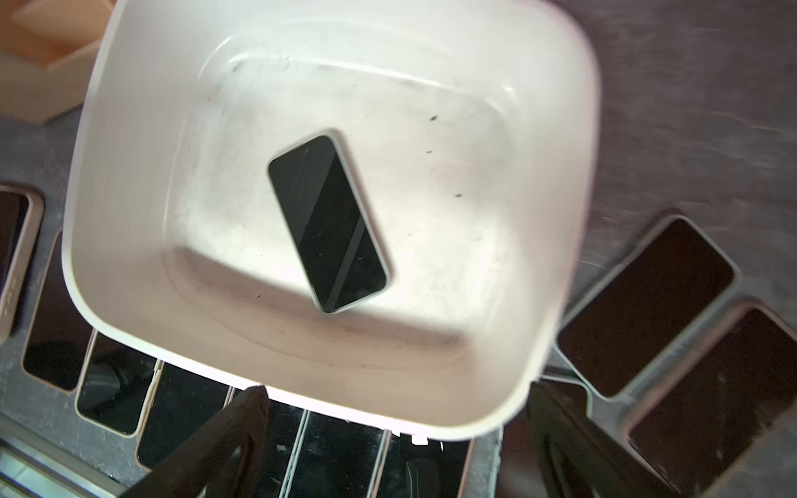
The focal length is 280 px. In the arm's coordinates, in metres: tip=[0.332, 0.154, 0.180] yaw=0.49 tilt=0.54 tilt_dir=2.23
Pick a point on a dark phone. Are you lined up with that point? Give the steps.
Dark phone: at (120, 370)
Going straight down, the gripper lands at: (413, 316)
Error right in the picture: about -0.291 m
Error up in the picture: about -0.055 m
Picture right, in the arm's axes = (cos(yaw), sin(yaw)) = (cos(0.49), sin(0.49)) = (0.882, 0.471)
Picture up, in the arm's axes = (-sin(yaw), cos(yaw)) = (-0.471, 0.882)
Move = error right * picture right + error up * picture up = -0.291 * (0.882, 0.471) + (-0.055) * (-0.471, 0.882) = (-0.231, -0.186) m
Target = tip + move = (0.332, 0.154) + (-0.231, -0.186) = (0.101, -0.032) m
Length of the move = sqrt((-0.231)^2 + (-0.186)^2) = 0.297 m
Lined up (within 0.02 m)? 0.297 >= 0.02, so no
